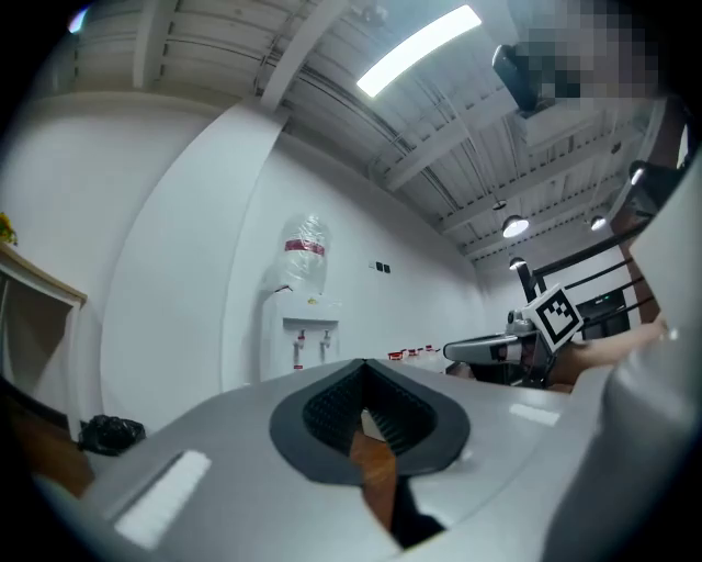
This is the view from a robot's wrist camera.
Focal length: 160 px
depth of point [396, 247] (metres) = 2.1
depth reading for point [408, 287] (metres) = 2.0
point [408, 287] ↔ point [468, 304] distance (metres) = 2.7
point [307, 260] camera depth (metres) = 0.7
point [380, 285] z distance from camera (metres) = 1.7
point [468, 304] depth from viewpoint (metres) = 3.5
